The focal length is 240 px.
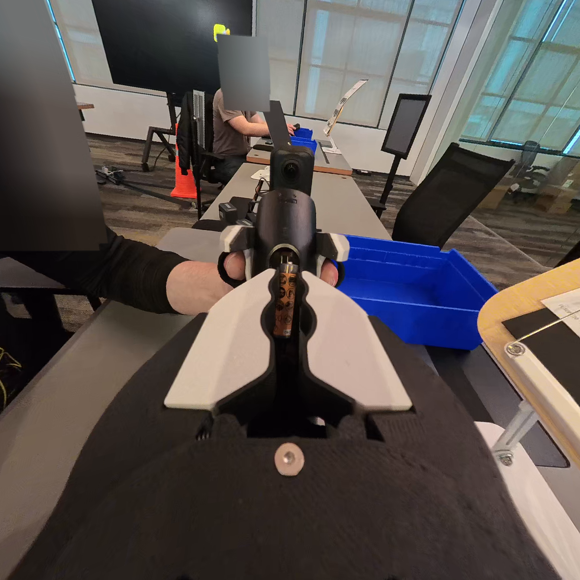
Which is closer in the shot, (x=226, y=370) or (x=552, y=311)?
(x=226, y=370)

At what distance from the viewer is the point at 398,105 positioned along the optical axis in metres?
1.52

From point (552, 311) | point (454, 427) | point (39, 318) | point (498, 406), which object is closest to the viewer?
point (454, 427)

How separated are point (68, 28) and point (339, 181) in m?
5.12

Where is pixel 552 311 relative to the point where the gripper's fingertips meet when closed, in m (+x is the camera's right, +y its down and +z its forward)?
(0.237, 0.028, 0.076)

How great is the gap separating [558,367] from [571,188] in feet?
19.58

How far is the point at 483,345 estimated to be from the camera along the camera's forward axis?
18.01 inches

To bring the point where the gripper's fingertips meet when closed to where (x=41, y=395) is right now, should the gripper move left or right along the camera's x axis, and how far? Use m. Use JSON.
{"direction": "left", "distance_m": 0.304}

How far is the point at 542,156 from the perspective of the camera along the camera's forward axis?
413.4cm

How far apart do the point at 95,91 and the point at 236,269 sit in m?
5.82

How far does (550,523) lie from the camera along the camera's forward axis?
10.07 inches

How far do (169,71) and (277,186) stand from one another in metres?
3.84

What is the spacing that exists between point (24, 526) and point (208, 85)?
389.5 cm

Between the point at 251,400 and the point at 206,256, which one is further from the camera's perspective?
the point at 206,256

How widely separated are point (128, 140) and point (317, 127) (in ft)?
11.30

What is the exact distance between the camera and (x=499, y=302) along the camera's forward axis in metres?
0.26

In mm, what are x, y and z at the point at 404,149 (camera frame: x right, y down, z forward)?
(707, -872, 1508)

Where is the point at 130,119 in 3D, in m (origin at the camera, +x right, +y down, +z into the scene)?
(-2.719, -2.904, 4.152)

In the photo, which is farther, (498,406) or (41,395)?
(498,406)

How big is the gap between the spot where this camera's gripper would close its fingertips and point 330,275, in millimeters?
60

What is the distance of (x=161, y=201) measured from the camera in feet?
8.83

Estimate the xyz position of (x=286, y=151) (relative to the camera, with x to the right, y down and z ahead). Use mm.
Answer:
(-4, -136, 239)

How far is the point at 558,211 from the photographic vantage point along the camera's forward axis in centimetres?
407.3

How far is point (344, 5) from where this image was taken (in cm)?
352.0

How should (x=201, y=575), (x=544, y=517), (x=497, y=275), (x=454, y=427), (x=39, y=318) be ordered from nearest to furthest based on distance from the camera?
(x=201, y=575), (x=454, y=427), (x=544, y=517), (x=39, y=318), (x=497, y=275)

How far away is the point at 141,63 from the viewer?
2.81 metres

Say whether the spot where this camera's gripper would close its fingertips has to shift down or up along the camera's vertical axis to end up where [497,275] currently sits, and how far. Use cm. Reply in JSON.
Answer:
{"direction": "up", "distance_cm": 12.7}
